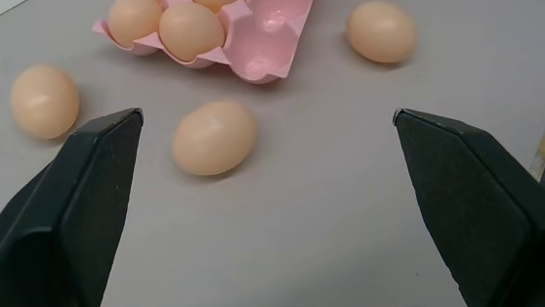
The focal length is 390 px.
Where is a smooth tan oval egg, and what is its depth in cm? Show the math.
Location: (216, 137)
Opposite edges: (174, 158), (254, 118)
Size in the image = √((254 − 174)² + (158 − 118)²) = 89 px
Real size ≈ 4.8 cm
Depth = focal length × real size ÷ size in the image = 390 × 4.8 ÷ 89 = 21.0 cm
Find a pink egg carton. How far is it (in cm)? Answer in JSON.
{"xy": [264, 22], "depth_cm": 26.8}
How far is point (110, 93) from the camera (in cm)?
24.6
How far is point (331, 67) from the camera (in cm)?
25.9
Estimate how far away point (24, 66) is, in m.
0.27
